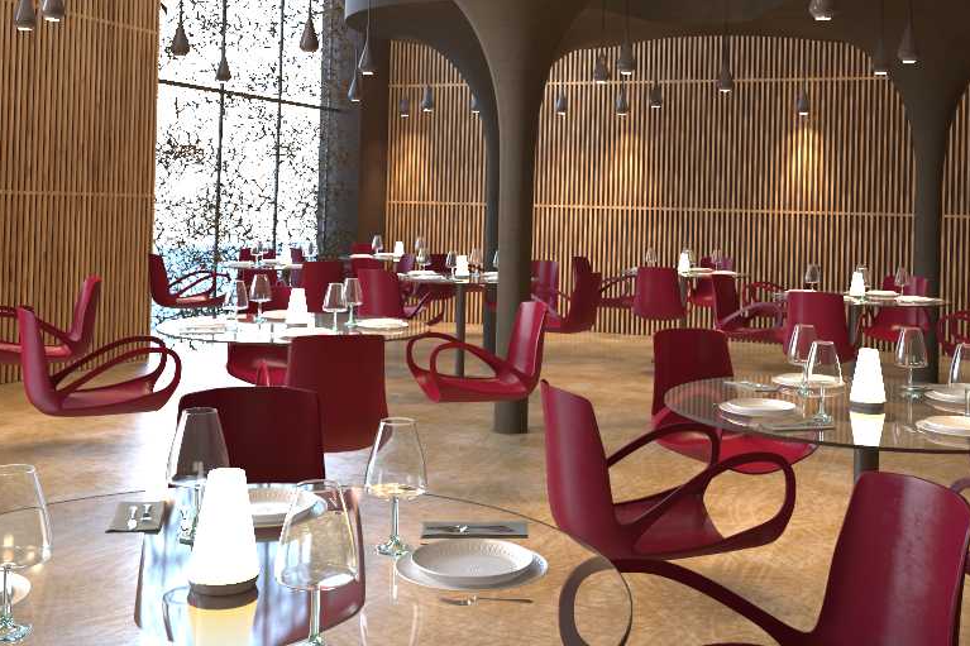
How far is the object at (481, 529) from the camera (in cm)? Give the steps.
Opposite edges: (423, 529), (527, 529)
Physical size ≈ 25.4 cm
Apparent size = 527 - 423 = 104 px
Focal length ≈ 1120 px
Depth = focal length · physical size / apparent size = 1120 · 25.4 / 104 = 273.5 cm
